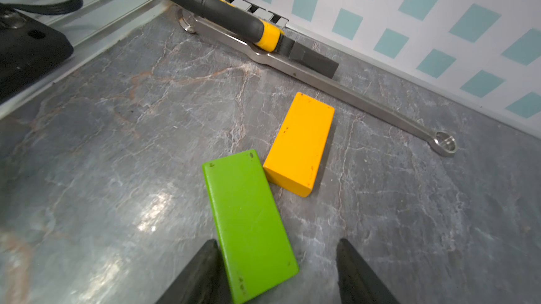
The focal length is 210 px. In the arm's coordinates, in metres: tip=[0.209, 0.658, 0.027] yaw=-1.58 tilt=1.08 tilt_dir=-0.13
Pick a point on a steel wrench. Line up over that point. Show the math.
Steel wrench: at (355, 100)
Spot straight below the gripper: (279, 257)
Gap right in the picture ≈ 0.061 m
Gap up in the picture ≈ 0.105 m
Picture right, in the arm's axes = (cos(yaw), sin(yaw)) = (cos(-1.58), sin(-1.58)) = (-0.009, -1.000)
Picture up, in the arm's axes = (-sin(yaw), cos(yaw)) = (1.000, -0.009)
Move = gap right × picture right + gap up × picture up = 0.061 × (-0.009, -1.000) + 0.105 × (1.000, -0.009) = (0.104, -0.062) m
Target = tip + move = (0.209, 0.658) + (0.104, -0.062) = (0.313, 0.596) m
Distance to move = √(0.104² + (-0.062)²) = 0.121 m
Lined up already (within 0.02 m)? 0.121 ≥ 0.02, so no
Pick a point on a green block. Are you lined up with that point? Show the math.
Green block: at (248, 225)
Spot straight below the gripper: (279, 257)
Gap right in the picture ≈ -0.015 m
Gap up in the picture ≈ 0.012 m
Picture right, in the arm's axes = (cos(yaw), sin(yaw)) = (cos(-1.58), sin(-1.58)) = (-0.009, -1.000)
Picture up, in the arm's axes = (-sin(yaw), cos(yaw)) = (1.000, -0.009)
Move = gap right × picture right + gap up × picture up = -0.015 × (-0.009, -1.000) + 0.012 × (1.000, -0.009) = (0.012, 0.015) m
Target = tip + move = (0.209, 0.658) + (0.012, 0.015) = (0.221, 0.673) m
Distance to move = √(0.012² + 0.015²) = 0.019 m
Lined up (within 0.02 m)? 0.019 < 0.02, so yes
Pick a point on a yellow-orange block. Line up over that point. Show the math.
Yellow-orange block: at (299, 143)
Spot straight below the gripper: (279, 257)
Gap right in the picture ≈ 0.010 m
Gap up in the picture ≈ 0.056 m
Picture right, in the arm's axes = (cos(yaw), sin(yaw)) = (cos(-1.58), sin(-1.58)) = (-0.009, -1.000)
Picture up, in the arm's axes = (-sin(yaw), cos(yaw)) = (1.000, -0.009)
Move = gap right × picture right + gap up × picture up = 0.010 × (-0.009, -1.000) + 0.056 × (1.000, -0.009) = (0.056, -0.011) m
Target = tip + move = (0.209, 0.658) + (0.056, -0.011) = (0.265, 0.647) m
Distance to move = √(0.056² + (-0.011)²) = 0.057 m
Lined up already (within 0.02 m)? 0.057 ≥ 0.02, so no
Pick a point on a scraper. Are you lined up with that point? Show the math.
Scraper: at (210, 6)
Spot straight below the gripper: (279, 257)
Gap right in the picture ≈ -0.056 m
Gap up in the picture ≈ 0.144 m
Picture right, in the arm's axes = (cos(yaw), sin(yaw)) = (cos(-1.58), sin(-1.58)) = (-0.009, -1.000)
Picture up, in the arm's axes = (-sin(yaw), cos(yaw)) = (1.000, -0.009)
Move = gap right × picture right + gap up × picture up = -0.056 × (-0.009, -1.000) + 0.144 × (1.000, -0.009) = (0.145, 0.055) m
Target = tip + move = (0.209, 0.658) + (0.145, 0.055) = (0.354, 0.713) m
Distance to move = √(0.145² + 0.055²) = 0.155 m
Lined up (within 0.02 m)? 0.155 ≥ 0.02, so no
